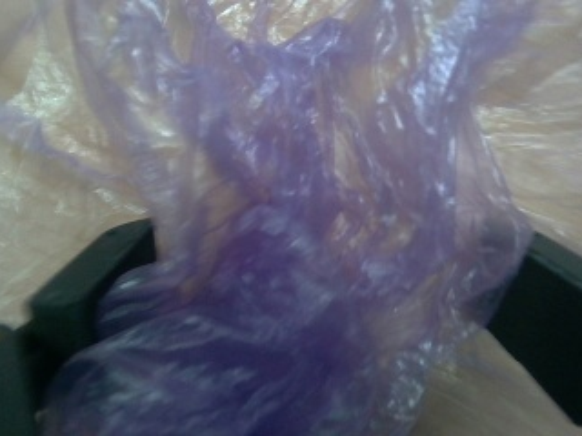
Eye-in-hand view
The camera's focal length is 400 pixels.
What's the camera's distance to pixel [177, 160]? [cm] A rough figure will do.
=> 10 cm or so.
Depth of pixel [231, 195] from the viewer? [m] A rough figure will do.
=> That's 0.10 m.
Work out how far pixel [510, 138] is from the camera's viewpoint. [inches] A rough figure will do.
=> 4 in, roughly.
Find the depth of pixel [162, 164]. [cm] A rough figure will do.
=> Its depth is about 10 cm.
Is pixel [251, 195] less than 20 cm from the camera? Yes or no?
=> yes
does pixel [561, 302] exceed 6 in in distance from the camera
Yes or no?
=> no
